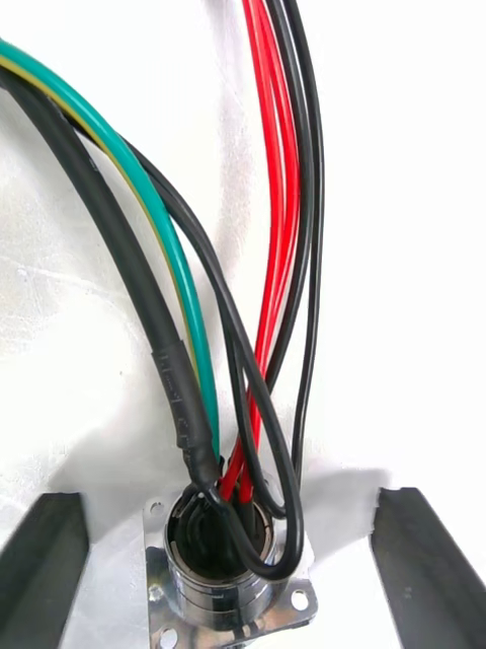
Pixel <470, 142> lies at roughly 8.4 cm from the camera.
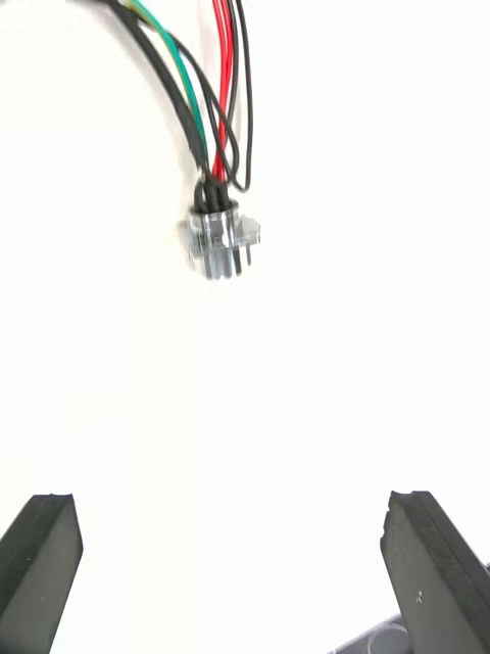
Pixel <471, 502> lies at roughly 24.9 cm from the camera.
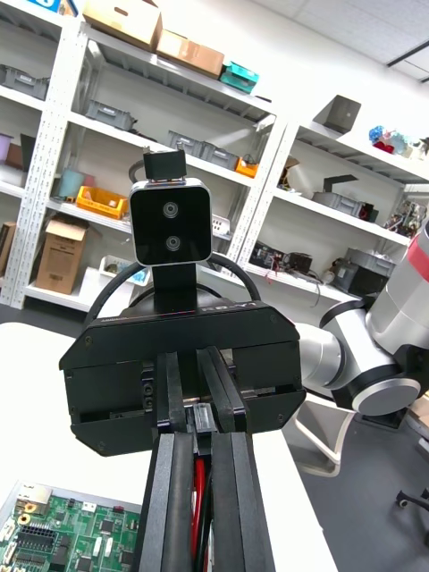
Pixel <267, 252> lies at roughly 260.3 cm from the camera.
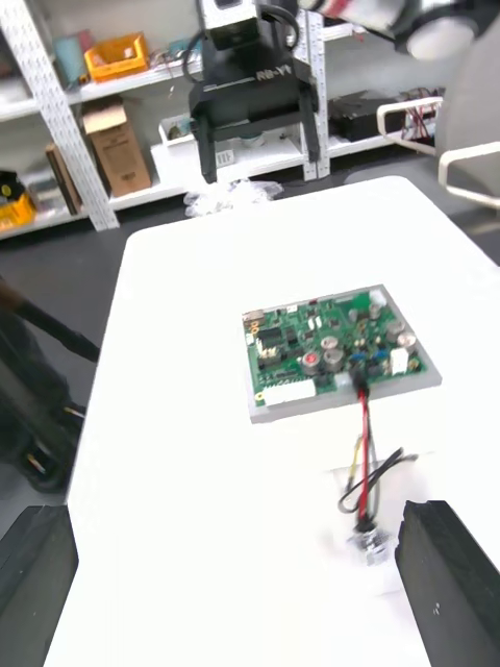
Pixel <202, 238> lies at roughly 101.7 cm from the camera.
